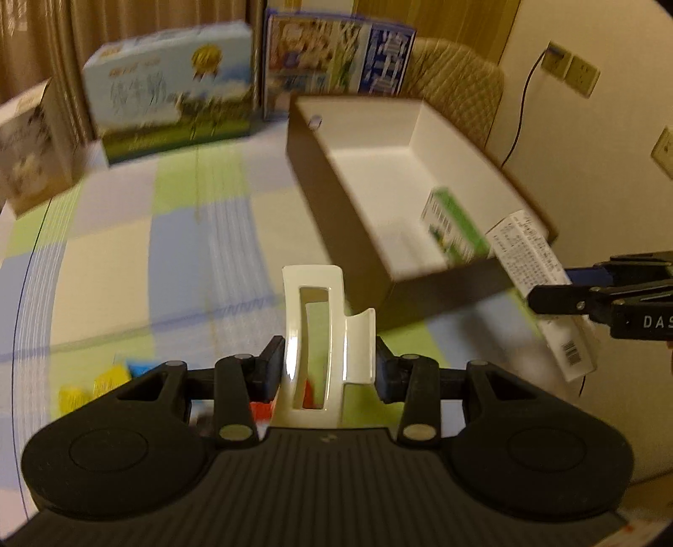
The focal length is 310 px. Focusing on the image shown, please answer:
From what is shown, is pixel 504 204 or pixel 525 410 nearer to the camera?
pixel 525 410

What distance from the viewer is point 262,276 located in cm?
35.9

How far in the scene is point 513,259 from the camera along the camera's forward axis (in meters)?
0.189

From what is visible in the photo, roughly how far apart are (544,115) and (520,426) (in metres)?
0.914

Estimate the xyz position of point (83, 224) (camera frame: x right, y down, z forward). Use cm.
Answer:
(-37.0, -6.5, 36.3)

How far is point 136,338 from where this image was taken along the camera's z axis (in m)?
0.287

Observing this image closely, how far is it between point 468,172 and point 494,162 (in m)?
0.056

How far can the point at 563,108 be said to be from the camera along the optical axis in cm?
57.1

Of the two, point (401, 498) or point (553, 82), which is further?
point (553, 82)

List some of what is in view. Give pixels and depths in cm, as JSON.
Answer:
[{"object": "checked tabletop", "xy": [168, 261], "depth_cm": 35.1}, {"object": "open brown box", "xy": [336, 202], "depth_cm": 31.7}, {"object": "green-and-white carton", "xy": [452, 227], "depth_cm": 38.1}, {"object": "white ointment carton", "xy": [527, 254], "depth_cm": 18.2}]

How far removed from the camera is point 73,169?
0.427 meters

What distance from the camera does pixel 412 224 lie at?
445 millimetres

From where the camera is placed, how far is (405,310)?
29.2 cm

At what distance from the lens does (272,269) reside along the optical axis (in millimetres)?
367

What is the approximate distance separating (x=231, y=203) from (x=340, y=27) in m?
0.370

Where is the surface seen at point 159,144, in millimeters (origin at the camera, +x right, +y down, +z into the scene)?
(-295, -213, 459)

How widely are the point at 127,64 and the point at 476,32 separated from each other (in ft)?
2.659
